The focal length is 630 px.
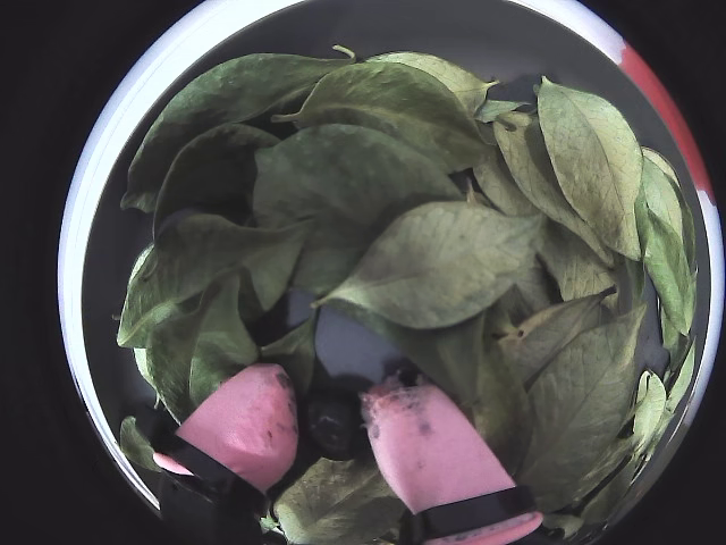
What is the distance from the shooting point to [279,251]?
0.365ft

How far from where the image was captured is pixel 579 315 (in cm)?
12.2

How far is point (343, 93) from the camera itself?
113 millimetres

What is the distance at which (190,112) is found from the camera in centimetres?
11.2

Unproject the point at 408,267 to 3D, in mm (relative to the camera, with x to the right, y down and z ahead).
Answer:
(0, 0, 110)

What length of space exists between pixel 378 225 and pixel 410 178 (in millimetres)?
11

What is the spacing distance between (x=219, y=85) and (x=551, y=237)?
0.234 feet

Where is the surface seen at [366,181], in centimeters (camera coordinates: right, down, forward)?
(-0.7, -1.6, 11.0)

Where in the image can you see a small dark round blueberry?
(332,421)

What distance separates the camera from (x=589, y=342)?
0.12 metres

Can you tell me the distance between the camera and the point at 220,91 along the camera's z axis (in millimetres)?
112

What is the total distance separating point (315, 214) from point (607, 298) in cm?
6.2

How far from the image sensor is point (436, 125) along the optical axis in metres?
0.11

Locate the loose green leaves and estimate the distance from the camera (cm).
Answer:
(438, 266), 11.0 cm

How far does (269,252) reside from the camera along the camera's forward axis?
0.11 meters

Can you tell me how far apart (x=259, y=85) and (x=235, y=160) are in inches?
0.61
